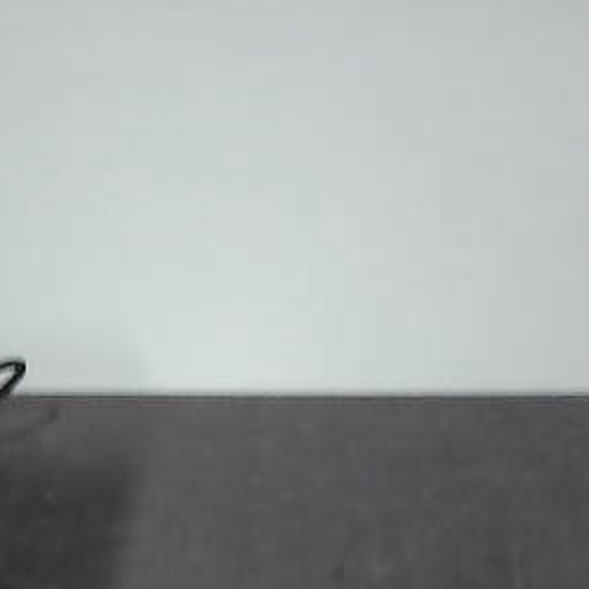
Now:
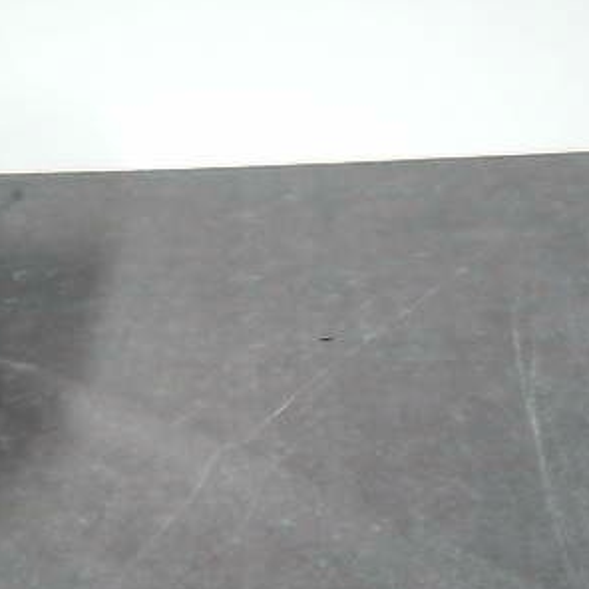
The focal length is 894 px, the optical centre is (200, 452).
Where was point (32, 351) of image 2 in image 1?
[60, 576]
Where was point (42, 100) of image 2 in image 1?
[81, 332]
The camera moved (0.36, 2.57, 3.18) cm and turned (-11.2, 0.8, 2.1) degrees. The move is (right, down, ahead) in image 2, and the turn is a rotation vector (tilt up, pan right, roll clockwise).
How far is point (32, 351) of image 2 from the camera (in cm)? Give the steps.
Same point in image 1: (60, 576)
Lens distortion: small
Corrected for the turn = (60, 576) rotated by (11.2, -0.8, -2.1) degrees = (50, 406)
Disparity in y = 406 - 351 = 55 px
Pixels from centre = 406 - 452 = -46 px
Depth = (focal length * move down - pixels from centre * move ahead) / disparity = (894 * 2.57 - (-46) * 3.18) / 55 = (2297.58 - (-146.28)) / 55 = 2443.86 / 55 = 44.4 cm
